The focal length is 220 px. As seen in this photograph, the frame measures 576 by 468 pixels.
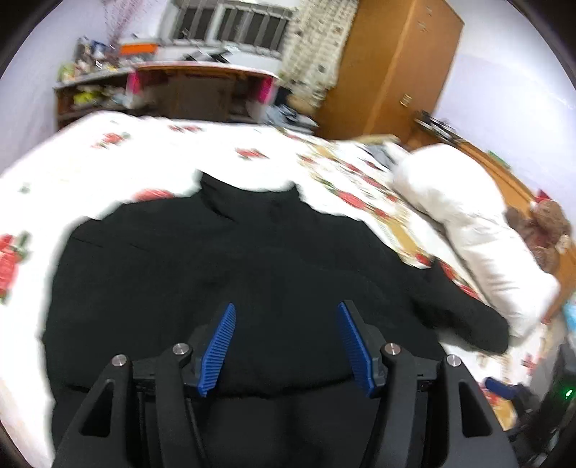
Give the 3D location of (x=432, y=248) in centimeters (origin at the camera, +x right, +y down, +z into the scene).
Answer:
(45.1, 0.3, 56.4)

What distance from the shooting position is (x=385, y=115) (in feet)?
3.631

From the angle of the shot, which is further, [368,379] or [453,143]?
[453,143]

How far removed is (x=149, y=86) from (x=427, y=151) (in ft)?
5.156

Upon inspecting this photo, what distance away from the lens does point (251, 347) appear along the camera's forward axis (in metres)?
0.173

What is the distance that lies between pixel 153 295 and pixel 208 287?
5.5cm

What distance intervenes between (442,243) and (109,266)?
2.755 ft

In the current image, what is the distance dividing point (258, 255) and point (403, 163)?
80.7cm

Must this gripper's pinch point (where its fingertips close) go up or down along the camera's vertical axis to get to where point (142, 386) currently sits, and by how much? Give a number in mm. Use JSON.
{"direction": "down", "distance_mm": 17}

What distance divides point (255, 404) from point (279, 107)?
5.472ft

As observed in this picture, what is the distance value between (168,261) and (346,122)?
1.543 metres

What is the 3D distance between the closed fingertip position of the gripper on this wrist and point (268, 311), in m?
0.078

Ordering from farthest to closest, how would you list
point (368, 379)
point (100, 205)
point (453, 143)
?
point (453, 143)
point (100, 205)
point (368, 379)

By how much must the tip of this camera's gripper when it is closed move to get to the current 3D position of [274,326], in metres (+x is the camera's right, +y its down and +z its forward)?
(-0.009, 0.037, 0.063)

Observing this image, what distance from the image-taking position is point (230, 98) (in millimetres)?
1223

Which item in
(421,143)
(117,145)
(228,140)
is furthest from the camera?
(421,143)

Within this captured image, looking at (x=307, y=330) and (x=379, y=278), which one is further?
(x=379, y=278)

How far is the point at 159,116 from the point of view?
120.7cm

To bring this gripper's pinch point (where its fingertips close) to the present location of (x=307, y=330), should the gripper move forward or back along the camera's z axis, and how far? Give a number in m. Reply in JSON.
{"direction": "forward", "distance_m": 0.071}

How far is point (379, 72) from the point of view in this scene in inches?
38.23

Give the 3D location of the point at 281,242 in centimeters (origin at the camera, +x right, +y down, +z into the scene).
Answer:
(-0.4, -0.7, 31.2)

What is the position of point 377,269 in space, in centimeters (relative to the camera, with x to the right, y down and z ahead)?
(14.4, 3.4, 31.9)

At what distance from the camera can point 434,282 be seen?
30.5 centimetres

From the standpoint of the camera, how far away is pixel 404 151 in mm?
1063

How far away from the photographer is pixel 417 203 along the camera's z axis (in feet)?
2.342

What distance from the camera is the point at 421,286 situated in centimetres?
28.5

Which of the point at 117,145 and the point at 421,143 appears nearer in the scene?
the point at 117,145
